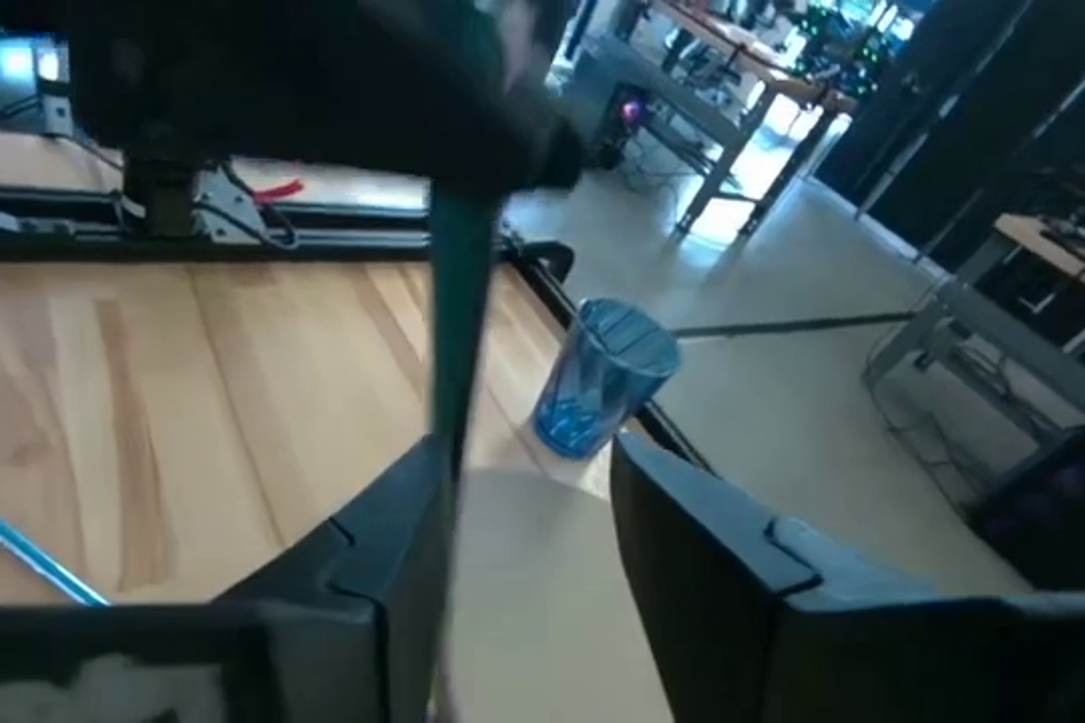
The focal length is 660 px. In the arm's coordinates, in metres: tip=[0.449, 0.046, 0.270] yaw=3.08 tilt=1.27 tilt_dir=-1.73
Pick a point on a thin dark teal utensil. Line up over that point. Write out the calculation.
Thin dark teal utensil: at (453, 302)
Going straight down, the gripper lands: below the image
Gap right in the image: about -0.022 m
Gap up in the image: about 0.015 m
Image right, in the arm's axes = (cos(yaw), sin(yaw)) = (cos(3.08), sin(3.08)) = (-0.998, 0.062)
Image up, in the arm's axes = (-sin(yaw), cos(yaw)) = (-0.062, -0.998)
Move = gap right * image right + gap up * image up = -0.022 * (-0.998, 0.062) + 0.015 * (-0.062, -0.998) = (0.021, -0.016) m
New position = tip + move = (0.449, 0.046) + (0.021, -0.016) = (0.470, 0.030) m
Distance to move = sqrt(0.021^2 + (-0.016)^2) = 0.026 m
Lined up before the move (within 0.02 m)? 0.026 >= 0.02, so no
